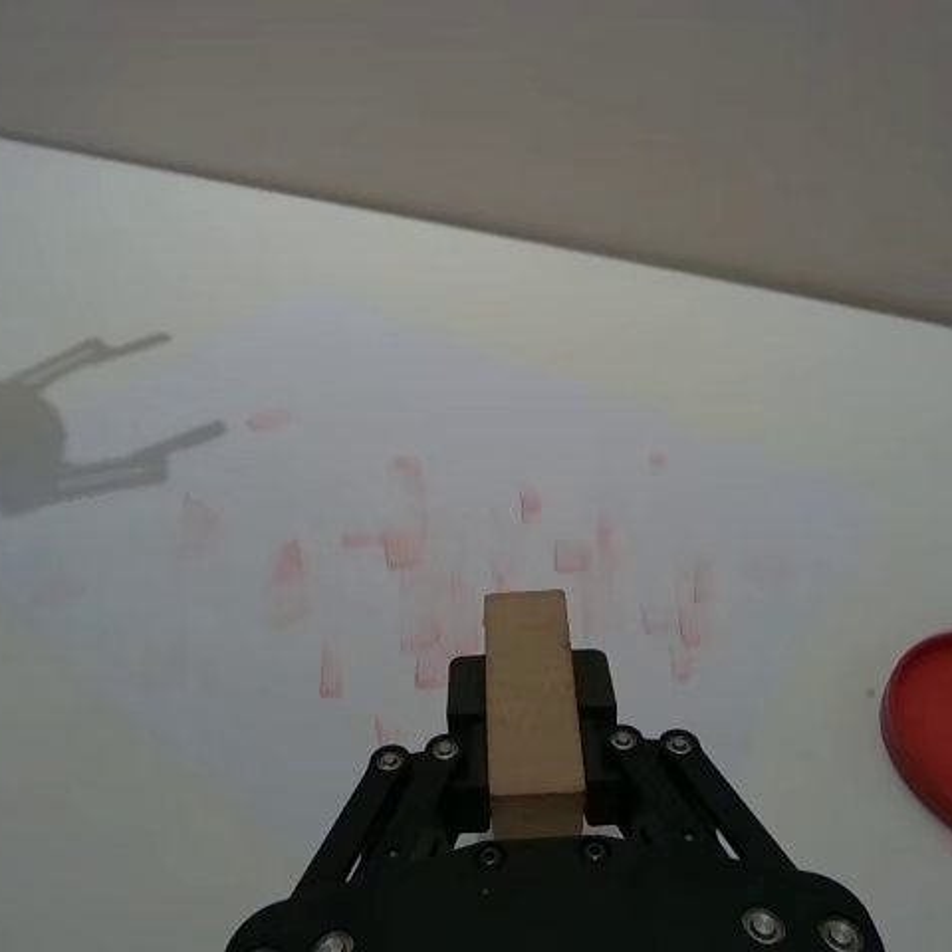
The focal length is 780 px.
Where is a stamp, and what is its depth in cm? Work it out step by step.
Location: (530, 711)
Edges: (484, 717), (579, 712)
Apparent size = sqrt((579 - 484)^2 + (717 - 712)^2) = 95 px
Actual size: about 1.8 cm
Depth = focal length * actual size / apparent size = 780 * 1.8 / 95 = 14.8 cm
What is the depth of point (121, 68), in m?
0.51
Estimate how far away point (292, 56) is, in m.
0.45
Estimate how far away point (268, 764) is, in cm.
23.5
